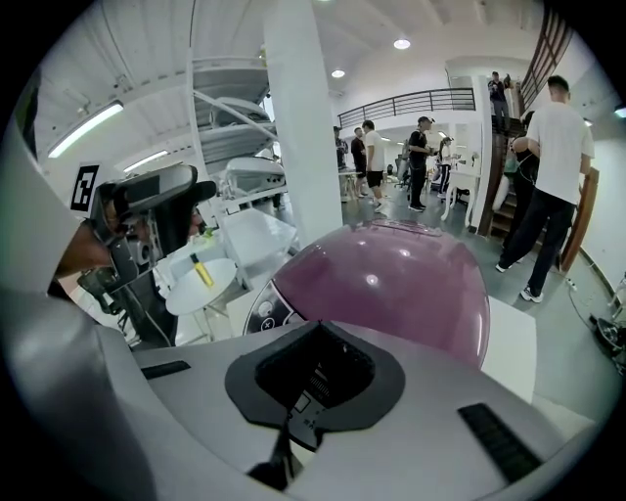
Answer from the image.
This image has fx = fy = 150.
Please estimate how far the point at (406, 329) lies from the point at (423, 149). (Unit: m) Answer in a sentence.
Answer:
The segment joining the point at (406, 329) and the point at (423, 149) has a length of 2.91 m.
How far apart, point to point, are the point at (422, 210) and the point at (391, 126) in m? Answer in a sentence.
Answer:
As the crow flies, the point at (422, 210) to the point at (391, 126) is 4.51 m.
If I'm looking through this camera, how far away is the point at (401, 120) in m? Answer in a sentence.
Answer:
From where the picture was taken, the point at (401, 120) is about 4.00 m away.
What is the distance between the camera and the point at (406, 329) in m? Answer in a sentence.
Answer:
From the look of it, the point at (406, 329) is 0.10 m from the camera.
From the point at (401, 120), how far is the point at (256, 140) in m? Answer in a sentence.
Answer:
The distance of the point at (401, 120) from the point at (256, 140) is about 6.01 m.
